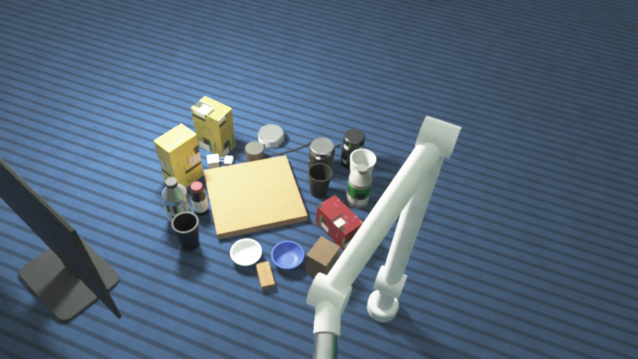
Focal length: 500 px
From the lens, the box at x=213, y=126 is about 1.51 m away.
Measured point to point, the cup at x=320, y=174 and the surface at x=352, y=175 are 0.12 m apart.
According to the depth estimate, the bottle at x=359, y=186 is 1.42 m from the camera.
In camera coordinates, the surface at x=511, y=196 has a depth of 1.56 m.
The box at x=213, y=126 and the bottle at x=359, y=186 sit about 0.48 m from each other.
